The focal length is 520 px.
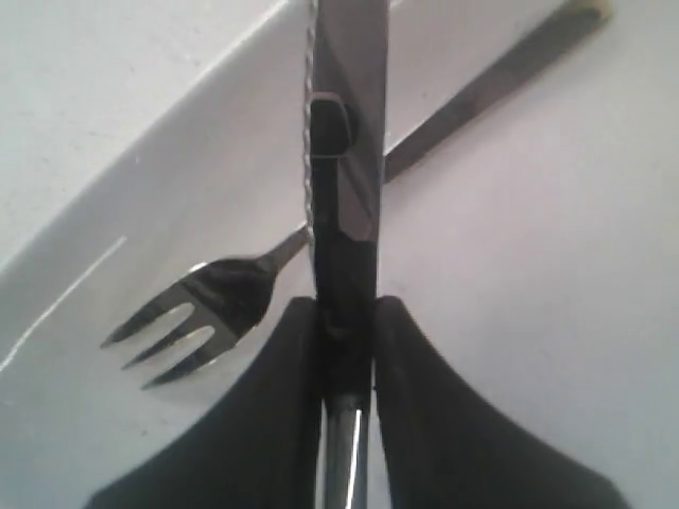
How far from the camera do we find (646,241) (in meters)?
0.152

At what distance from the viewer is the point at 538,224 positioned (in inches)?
6.11

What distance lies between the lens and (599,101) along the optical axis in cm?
15.6

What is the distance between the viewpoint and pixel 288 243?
0.161m

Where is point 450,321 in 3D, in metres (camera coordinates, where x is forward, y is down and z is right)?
(0.155, 0.027, 0.033)

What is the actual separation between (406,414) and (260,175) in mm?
102

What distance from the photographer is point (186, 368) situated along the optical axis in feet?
0.529

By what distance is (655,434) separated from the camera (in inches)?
5.95

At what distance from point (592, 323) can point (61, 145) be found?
170 millimetres

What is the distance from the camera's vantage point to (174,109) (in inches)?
6.47

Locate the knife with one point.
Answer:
(344, 106)

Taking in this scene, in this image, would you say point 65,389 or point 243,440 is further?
point 65,389

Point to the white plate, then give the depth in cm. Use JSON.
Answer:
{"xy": [138, 180], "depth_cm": 16.5}

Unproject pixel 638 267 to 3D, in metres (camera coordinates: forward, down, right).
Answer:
(0.152, 0.011, 0.087)

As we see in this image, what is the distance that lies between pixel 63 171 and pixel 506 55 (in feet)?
0.463

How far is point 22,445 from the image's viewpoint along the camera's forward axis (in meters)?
0.163

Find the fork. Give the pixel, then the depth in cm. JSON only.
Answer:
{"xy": [201, 308], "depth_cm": 16.2}

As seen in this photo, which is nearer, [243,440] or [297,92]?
[243,440]
